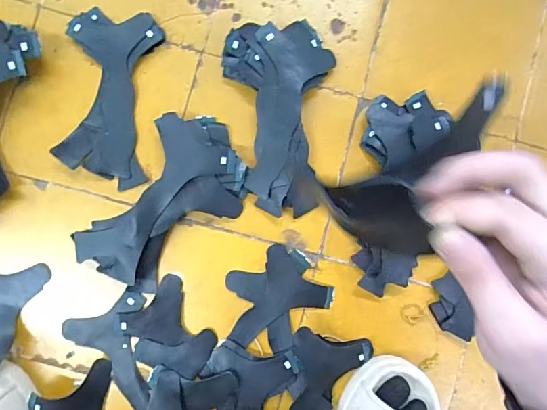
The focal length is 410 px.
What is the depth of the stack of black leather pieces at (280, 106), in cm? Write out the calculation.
Edges: (268, 22), (280, 214)
Actual span ≈ 22.8 cm
Span in the image = √((280 − 268)² + (214 − 22)²) = 192 px
Depth = focal length × actual span ÷ span in the image = 410 × 22.8 ÷ 192 = 48.7 cm
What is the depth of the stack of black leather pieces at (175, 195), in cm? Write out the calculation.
Edges: (224, 124), (111, 278)
Actual span ≈ 22.1 cm
Span in the image = √((224 − 111)² + (278 − 124)²) = 191 px
Depth = focal length × actual span ÷ span in the image = 410 × 22.1 ÷ 191 = 47.4 cm
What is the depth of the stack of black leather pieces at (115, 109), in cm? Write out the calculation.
Edges: (142, 13), (119, 191)
Actual span ≈ 21.3 cm
Span in the image = √((142 − 119)² + (191 − 13)²) = 179 px
Depth = focal length × actual span ÷ span in the image = 410 × 21.3 ÷ 179 = 48.8 cm
